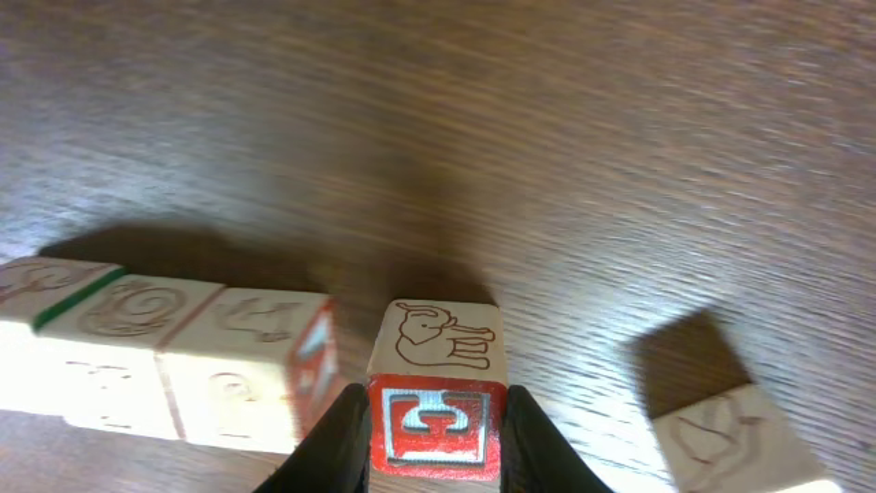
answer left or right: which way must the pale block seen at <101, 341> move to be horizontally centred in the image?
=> Right
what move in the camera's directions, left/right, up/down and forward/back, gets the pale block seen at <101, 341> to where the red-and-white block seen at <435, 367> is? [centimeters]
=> Right by 7.6 centimeters, down by 0.3 centimeters, back by 1.0 centimeters
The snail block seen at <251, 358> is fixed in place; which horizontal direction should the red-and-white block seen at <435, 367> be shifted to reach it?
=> Left
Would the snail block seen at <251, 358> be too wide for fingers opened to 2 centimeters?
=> Yep
